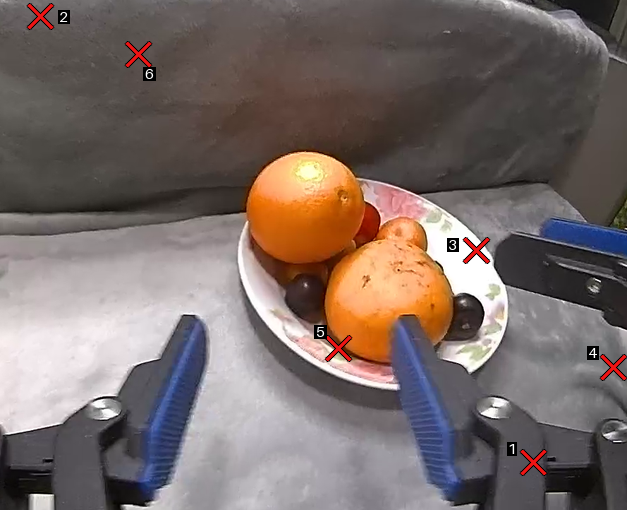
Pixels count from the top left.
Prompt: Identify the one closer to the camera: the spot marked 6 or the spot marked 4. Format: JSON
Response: {"value": "spot marked 6"}

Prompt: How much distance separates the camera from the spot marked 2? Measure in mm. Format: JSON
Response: {"value_mm": 167}

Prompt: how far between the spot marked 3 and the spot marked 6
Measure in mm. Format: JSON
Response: {"value_mm": 261}

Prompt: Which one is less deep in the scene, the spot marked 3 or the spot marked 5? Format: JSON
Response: {"value": "spot marked 5"}

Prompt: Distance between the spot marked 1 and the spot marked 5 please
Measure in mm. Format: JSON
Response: {"value_mm": 184}

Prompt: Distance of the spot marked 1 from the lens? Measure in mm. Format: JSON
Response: {"value_mm": 61}

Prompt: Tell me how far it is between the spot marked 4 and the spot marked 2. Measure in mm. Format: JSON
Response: {"value_mm": 447}

